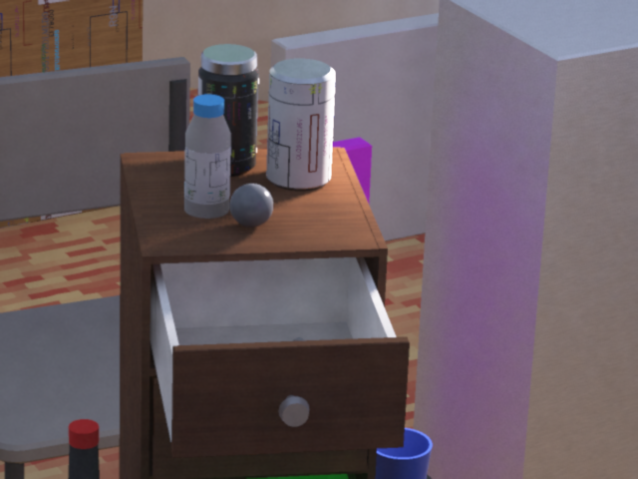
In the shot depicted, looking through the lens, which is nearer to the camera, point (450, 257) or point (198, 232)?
point (198, 232)

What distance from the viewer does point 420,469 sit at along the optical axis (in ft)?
9.023

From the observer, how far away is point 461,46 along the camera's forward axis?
371.6 centimetres

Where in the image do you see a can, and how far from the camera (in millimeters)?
(300, 124), 2424 millimeters

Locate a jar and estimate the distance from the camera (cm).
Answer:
(239, 97), 244.6 cm

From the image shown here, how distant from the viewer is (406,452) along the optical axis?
2.804m

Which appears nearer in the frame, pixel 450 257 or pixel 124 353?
pixel 124 353

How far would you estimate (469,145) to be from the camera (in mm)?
3747

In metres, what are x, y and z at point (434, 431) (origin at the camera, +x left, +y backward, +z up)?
(-0.191, -4.002, -0.318)

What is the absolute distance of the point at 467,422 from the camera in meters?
3.903

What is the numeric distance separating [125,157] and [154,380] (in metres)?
0.280

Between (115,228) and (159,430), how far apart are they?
2824 mm

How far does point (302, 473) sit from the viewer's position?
2.417 metres

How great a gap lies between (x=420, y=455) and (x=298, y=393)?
1.901 feet

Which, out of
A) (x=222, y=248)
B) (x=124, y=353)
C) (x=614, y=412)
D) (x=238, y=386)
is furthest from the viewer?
(x=614, y=412)

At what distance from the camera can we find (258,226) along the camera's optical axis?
236.7 cm

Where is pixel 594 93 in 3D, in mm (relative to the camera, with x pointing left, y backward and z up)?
(-405, -3553, 215)

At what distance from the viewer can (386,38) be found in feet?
16.248

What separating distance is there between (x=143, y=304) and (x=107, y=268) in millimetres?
2677
